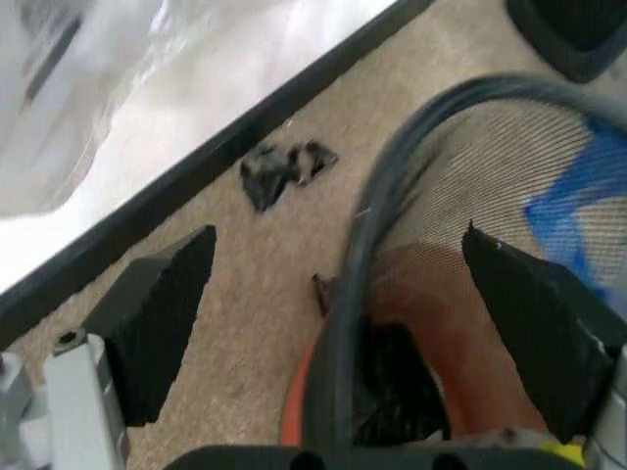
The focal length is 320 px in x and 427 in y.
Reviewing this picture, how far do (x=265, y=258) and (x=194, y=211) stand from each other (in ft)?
0.292

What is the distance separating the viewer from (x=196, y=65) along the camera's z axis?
24.5 cm

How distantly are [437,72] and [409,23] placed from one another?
0.275 feet

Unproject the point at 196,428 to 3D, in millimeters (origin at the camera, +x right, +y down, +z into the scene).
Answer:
(-110, 136, 299)

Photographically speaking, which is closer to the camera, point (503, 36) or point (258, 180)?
point (258, 180)

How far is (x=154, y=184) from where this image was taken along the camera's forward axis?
28.7 cm

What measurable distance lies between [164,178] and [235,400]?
175mm

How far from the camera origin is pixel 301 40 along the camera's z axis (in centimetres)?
33.4

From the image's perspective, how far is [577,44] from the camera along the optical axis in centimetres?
56.7

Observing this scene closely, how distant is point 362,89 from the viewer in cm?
46.7

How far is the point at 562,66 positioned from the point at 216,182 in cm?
65.7

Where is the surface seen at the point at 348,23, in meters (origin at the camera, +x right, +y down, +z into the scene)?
(0.044, -0.197, 0.388)

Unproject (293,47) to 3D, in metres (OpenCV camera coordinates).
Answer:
(-0.020, -0.149, 0.331)

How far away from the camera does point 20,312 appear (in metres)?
0.256

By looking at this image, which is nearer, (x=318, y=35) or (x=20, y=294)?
(x=20, y=294)

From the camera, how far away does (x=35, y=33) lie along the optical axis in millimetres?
106

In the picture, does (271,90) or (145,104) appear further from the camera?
(271,90)

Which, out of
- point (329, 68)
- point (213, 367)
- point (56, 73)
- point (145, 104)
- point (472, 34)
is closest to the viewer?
point (56, 73)

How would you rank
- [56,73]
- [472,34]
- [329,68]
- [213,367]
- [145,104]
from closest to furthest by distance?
[56,73] < [145,104] < [213,367] < [329,68] < [472,34]

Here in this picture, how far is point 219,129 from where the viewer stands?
1.033 ft

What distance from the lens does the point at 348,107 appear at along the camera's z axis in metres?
0.451

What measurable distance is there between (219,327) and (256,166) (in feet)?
0.492

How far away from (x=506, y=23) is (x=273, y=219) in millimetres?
573
